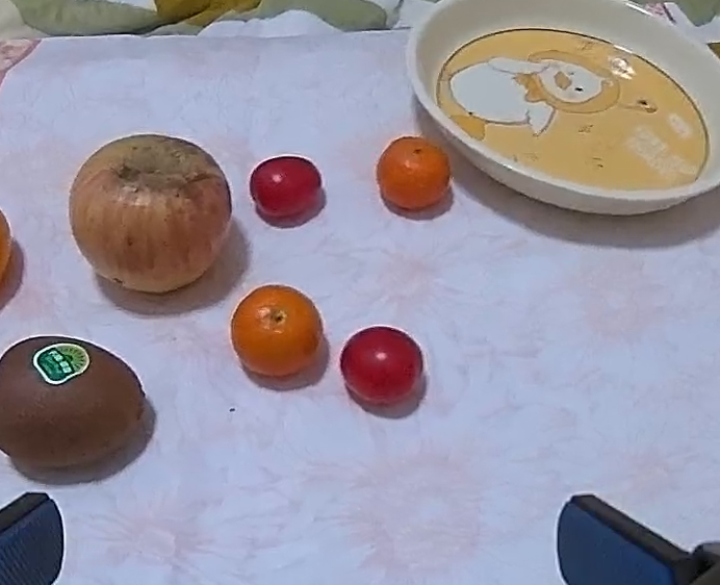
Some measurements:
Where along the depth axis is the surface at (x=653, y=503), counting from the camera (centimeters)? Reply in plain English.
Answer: Along the camera's viewing axis, the surface at (x=653, y=503) is 29.1 centimeters out.
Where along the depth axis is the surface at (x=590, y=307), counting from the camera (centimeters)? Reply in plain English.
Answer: Along the camera's viewing axis, the surface at (x=590, y=307) is 35.2 centimeters out.
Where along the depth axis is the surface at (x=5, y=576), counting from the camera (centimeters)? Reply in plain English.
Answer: Along the camera's viewing axis, the surface at (x=5, y=576) is 10.1 centimeters out.
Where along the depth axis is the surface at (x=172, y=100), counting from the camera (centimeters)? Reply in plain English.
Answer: Along the camera's viewing axis, the surface at (x=172, y=100) is 43.8 centimeters out.
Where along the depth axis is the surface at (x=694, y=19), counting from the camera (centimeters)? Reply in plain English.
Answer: Along the camera's viewing axis, the surface at (x=694, y=19) is 84.8 centimeters out.
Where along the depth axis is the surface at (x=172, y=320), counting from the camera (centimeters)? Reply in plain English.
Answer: Along the camera's viewing axis, the surface at (x=172, y=320) is 34.1 centimeters out.
